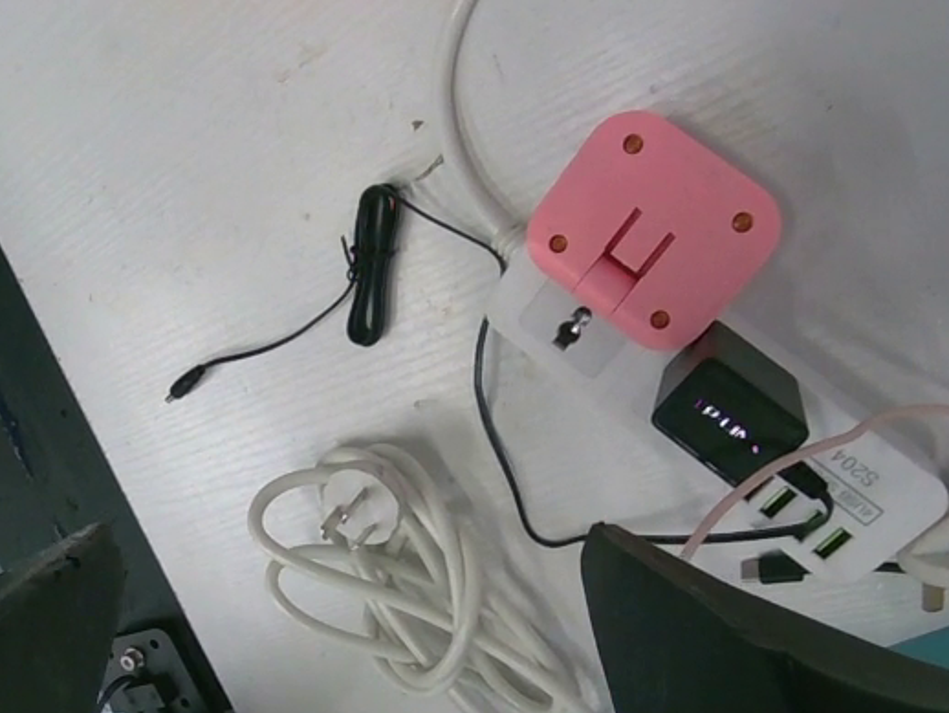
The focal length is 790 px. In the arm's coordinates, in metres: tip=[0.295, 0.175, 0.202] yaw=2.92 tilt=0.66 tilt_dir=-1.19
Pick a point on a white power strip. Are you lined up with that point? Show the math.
White power strip: pixel (885, 484)
Where the gripper would land if it went straight down: (530, 359)
Gap right in the image ≈ 0.115 m
Gap up in the image ≈ -0.028 m
Image right, in the arm's axes = (cos(yaw), sin(yaw)) = (cos(2.92), sin(2.92)) = (-0.976, 0.220)
Image up, in the arm's axes = (-sin(yaw), cos(yaw)) = (-0.220, -0.976)
Move = gap right * image right + gap up * image up = 0.115 * (-0.976, 0.220) + (-0.028) * (-0.220, -0.976) = (-0.106, 0.053) m
Target = tip + move = (0.295, 0.175) + (-0.106, 0.053) = (0.189, 0.228) m
Distance to move = sqrt((-0.106)^2 + 0.053^2) = 0.119 m
Lined up (within 0.02 m)? 0.119 >= 0.02, so no
